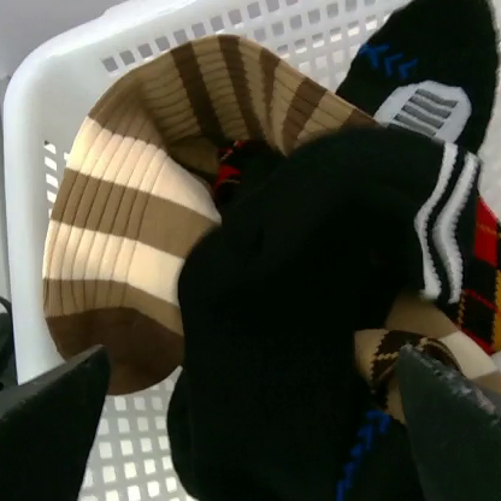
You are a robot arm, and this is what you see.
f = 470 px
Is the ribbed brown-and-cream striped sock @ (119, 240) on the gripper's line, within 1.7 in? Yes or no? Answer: no
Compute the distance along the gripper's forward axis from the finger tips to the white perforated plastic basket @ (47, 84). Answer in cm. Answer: about 16.0 cm
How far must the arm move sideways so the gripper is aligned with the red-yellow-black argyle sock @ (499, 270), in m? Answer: right: 0.120 m
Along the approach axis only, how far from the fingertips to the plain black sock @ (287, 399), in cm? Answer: about 1.8 cm
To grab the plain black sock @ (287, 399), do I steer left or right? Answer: right
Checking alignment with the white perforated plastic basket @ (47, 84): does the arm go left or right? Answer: left
